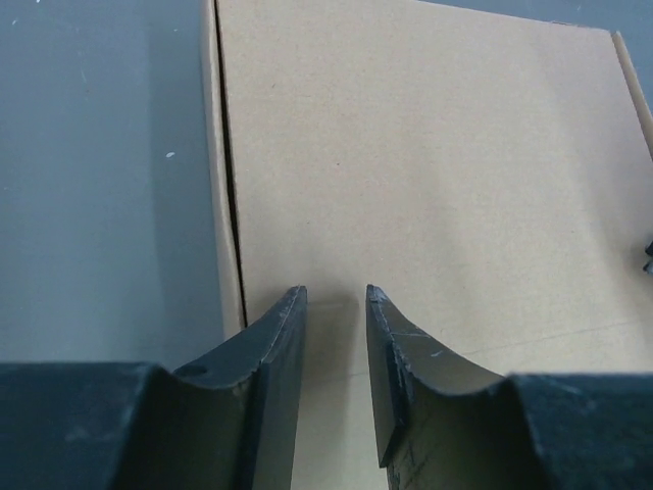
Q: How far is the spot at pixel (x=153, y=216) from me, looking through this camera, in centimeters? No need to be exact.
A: 20 cm
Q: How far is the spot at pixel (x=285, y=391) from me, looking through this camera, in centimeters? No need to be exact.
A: 9 cm
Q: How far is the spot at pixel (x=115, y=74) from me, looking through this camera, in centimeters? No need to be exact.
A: 21 cm
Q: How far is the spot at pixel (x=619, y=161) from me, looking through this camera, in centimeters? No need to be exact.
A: 22 cm
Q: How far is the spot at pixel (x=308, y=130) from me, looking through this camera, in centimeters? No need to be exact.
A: 16 cm
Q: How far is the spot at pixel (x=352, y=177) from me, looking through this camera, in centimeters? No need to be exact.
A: 16 cm
